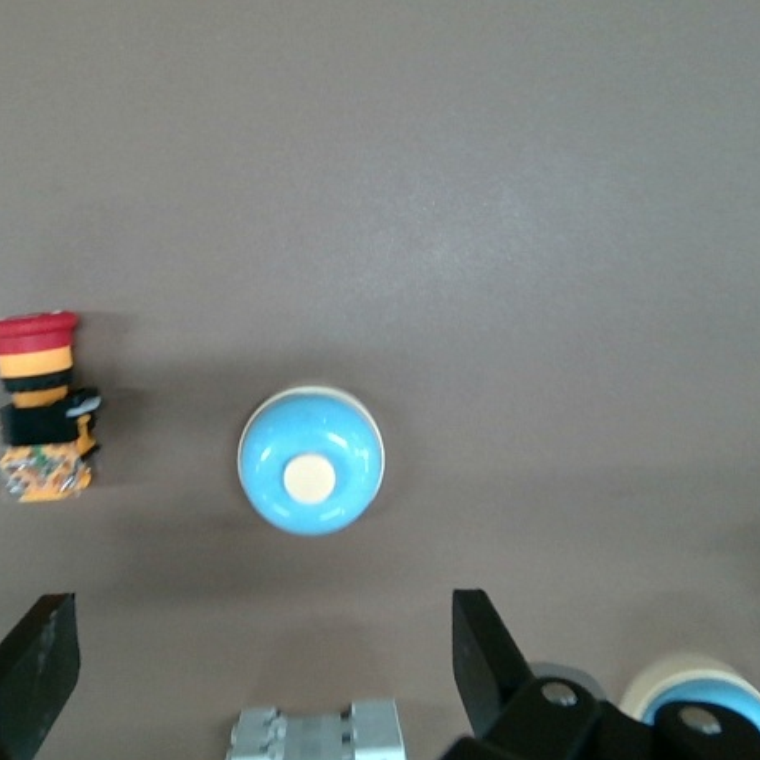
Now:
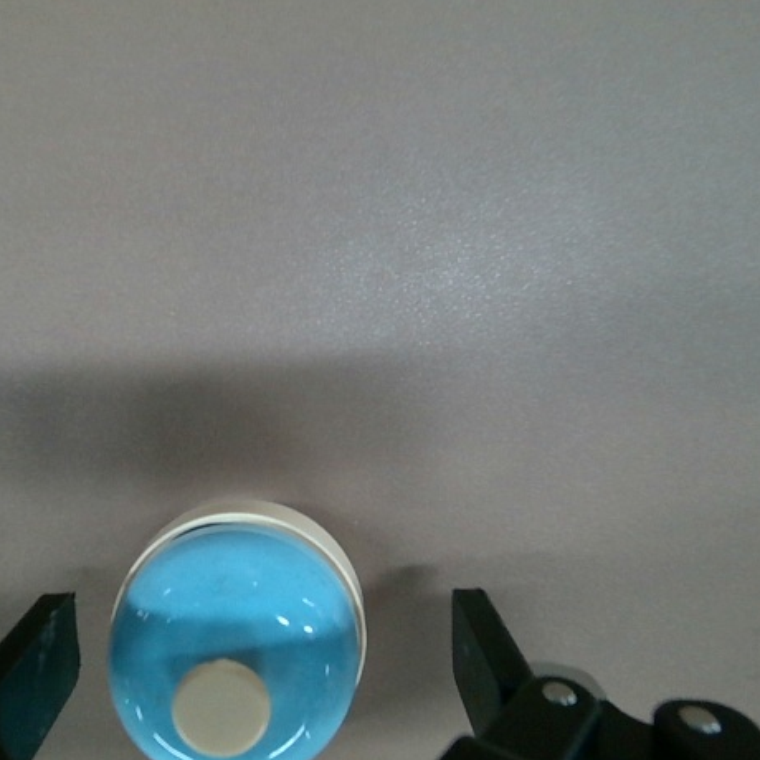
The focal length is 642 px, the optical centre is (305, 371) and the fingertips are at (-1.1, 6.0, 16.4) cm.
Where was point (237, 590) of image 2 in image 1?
[316, 422]
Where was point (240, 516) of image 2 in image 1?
[315, 391]
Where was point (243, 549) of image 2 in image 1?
[319, 404]
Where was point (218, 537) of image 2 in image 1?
[305, 398]
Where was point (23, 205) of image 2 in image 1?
[187, 207]
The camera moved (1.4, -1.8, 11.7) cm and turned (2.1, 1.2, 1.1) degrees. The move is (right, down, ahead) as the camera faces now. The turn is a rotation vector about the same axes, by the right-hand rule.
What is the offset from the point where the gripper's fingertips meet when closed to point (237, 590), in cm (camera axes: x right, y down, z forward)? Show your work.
Match in image 1: (316, 422)
Lens distortion: small
Corrected for the turn = (316, 422) rotated by (-2.1, -1.2, -1.1) degrees = (304, 446)
Shift in y = 446 - 590 = -144 px
Pixels from centre = 446 - 371 = 75 px
Depth = (focal length * move down - pixels from centre * move ahead) / shift = (642 * (-1.8) - 75 * 11.7) / (-144) = (-1155.6 - 877.5) / (-144) = -2033.1 / (-144) = 14.1 cm
Right of the camera = (x - centre x) * depth / focal length = (237 - 305) * 14.1 / 642 = -1.5 cm
Down from the camera = (y - centre y) * depth / focal length = (590 - 371) * 14.1 / 642 = 4.8 cm
From the fingertips = (right, down, depth) - fingertips = (-1.5, 4.8, 14.1) - (-1.1, 6.0, 16.4) = (-0.4, -1.2, -2.3) cm
Between the fingers? maybe
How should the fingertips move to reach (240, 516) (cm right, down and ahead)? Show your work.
Match in image 1: (315, 391)
Lens distortion: small
Corrected for the turn = (315, 391) rotated by (-2.1, -1.2, -1.1) degrees = (302, 415)
Shift in y = 415 - 516 = -101 px
Pixels from centre = 415 - 371 = 44 px
Depth = (focal length * move down - pixels from centre * move ahead) / shift = (642 * (-1.8) - 44 * 11.7) / (-101) = (-1155.6 - 514.8) / (-101) = -1670.4 / (-101) = 16.5 cm
Right of the camera = (x - centre x) * depth / focal length = (240 - 305) * 16.5 / 642 = -1.7 cm
Down from the camera = (y - centre y) * depth / focal length = (516 - 371) * 16.5 / 642 = 3.7 cm
From the fingertips = (right, down, depth) - fingertips = (-1.7, 3.7, 16.5) - (-1.1, 6.0, 16.4) = (-0.6, -2.3, 0.1) cm
Between the fingers? no
